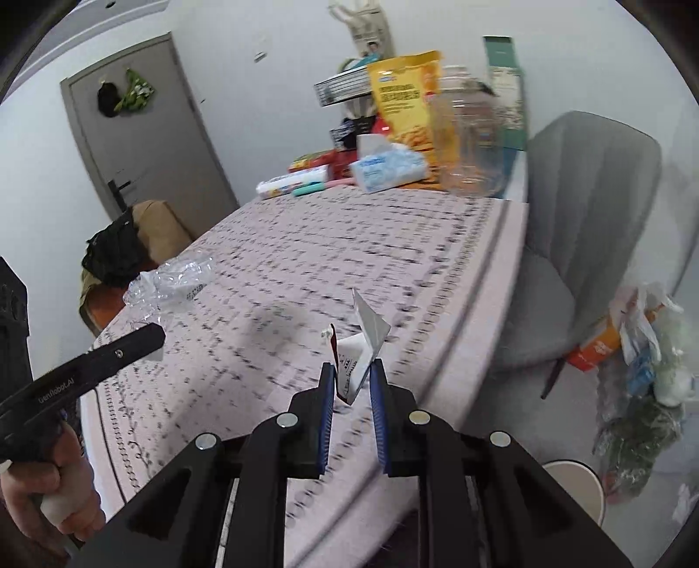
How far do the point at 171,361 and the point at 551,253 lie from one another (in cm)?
92.3

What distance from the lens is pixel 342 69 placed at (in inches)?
26.80

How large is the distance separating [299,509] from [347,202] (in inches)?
19.00

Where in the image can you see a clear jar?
(470, 149)

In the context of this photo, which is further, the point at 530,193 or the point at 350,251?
the point at 530,193

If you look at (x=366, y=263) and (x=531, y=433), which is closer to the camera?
(x=366, y=263)

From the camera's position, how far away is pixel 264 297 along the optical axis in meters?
0.33

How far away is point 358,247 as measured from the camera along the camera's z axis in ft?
1.19

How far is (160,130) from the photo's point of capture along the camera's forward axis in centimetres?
118.1

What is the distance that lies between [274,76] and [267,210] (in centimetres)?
91.1

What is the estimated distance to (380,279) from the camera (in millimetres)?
302

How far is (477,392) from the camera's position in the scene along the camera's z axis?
0.18 meters

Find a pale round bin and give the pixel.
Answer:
[577,485]

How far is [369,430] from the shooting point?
0.18m

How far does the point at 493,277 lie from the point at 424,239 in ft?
0.37

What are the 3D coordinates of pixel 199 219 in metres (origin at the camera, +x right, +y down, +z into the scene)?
(-1.091, -0.580, 1.675)

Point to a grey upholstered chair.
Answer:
[581, 245]

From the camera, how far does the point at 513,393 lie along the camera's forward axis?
80.3 centimetres

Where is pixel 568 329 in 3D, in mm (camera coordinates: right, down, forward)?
(508, 70, 469)

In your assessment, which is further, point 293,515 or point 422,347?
point 422,347
